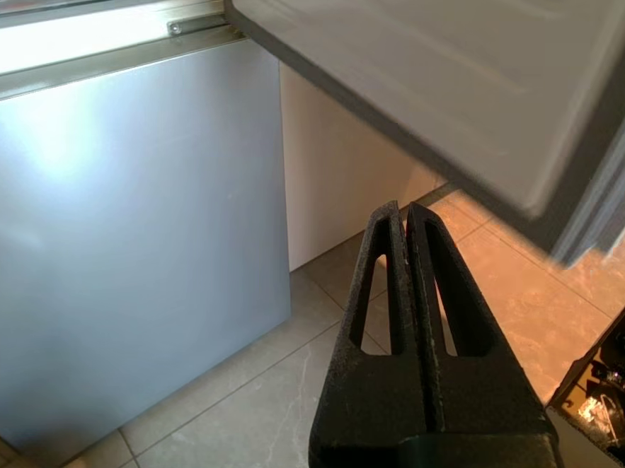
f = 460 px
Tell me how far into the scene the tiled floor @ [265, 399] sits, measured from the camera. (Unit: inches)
Measured from the camera, the tiled floor @ [265, 399] is 43.0in away.
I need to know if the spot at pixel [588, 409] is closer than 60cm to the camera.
no
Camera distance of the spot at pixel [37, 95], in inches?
The spot at pixel [37, 95] has a depth from the camera of 22.4in.
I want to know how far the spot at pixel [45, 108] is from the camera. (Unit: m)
From the lens, the spot at pixel [45, 108] is about 0.581m away.
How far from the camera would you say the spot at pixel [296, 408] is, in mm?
The camera sees the spot at pixel [296, 408] at a depth of 1075mm.
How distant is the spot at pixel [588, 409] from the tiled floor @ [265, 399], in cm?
Going straight from the tiled floor @ [265, 399] to the spot at pixel [588, 409] covers 76.3cm.
